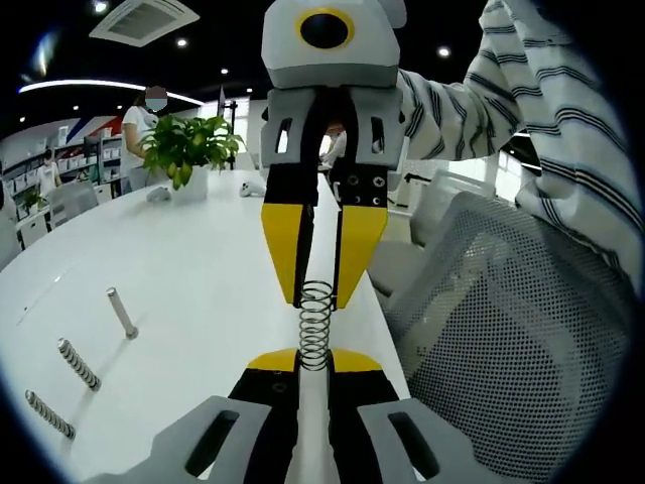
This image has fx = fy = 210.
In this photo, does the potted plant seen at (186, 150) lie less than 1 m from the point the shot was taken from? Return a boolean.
True
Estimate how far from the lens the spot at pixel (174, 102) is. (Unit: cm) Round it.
Somewhere near 370 cm.
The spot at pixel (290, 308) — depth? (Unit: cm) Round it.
Its depth is about 23 cm.
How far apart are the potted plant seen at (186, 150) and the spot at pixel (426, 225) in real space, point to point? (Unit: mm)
Roughly 1179 mm.
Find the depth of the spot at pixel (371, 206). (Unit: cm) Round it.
It's 9 cm away.
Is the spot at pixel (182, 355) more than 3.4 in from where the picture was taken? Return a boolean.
True
